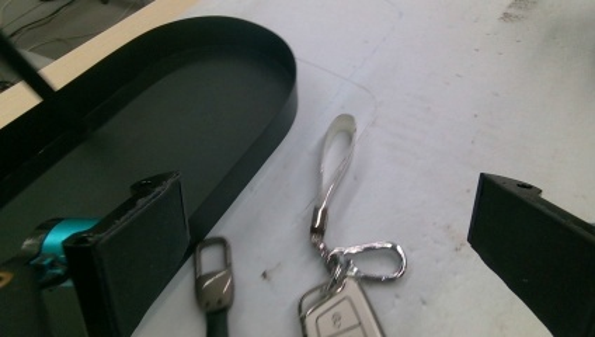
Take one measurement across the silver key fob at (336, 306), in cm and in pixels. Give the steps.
Real size ≈ 3.7 cm
Opposite edges: (299, 306), (371, 306)
Size in pixels = 371 - 299 = 72 px
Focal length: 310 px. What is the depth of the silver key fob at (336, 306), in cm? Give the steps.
Depth = focal length × real size / size in pixels = 310 × 3.7 / 72 = 15.9 cm
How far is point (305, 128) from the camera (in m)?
0.233
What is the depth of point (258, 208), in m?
0.199
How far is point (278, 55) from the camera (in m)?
0.264
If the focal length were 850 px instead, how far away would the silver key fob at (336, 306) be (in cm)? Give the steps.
Depth = focal length × real size / size in pixels = 850 × 3.7 / 72 = 43.7 cm
